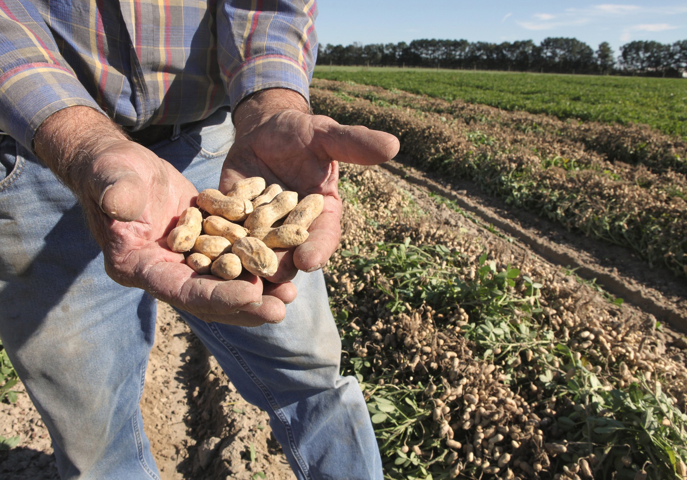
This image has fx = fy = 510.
(1) How far back from the spot at pixel [269, 342] is the spot at pixel [484, 300] along the optical axis?
Solution: The gap is 36.3 centimeters.
(2) How far back from the rolled-up shirt cuff @ [266, 77] is the spot at pixel [389, 369] along the optical axis?
Solution: The gap is 26.8 centimeters.
(3) I want to know how far the spot at pixel [484, 300] is from the rolled-up shirt cuff @ [266, 77].
Solution: Somewhere around 59.7 centimeters.
(4) What's the range from the camera to the spot at pixel [316, 387]?
Solution: It's about 68.3 centimeters away.
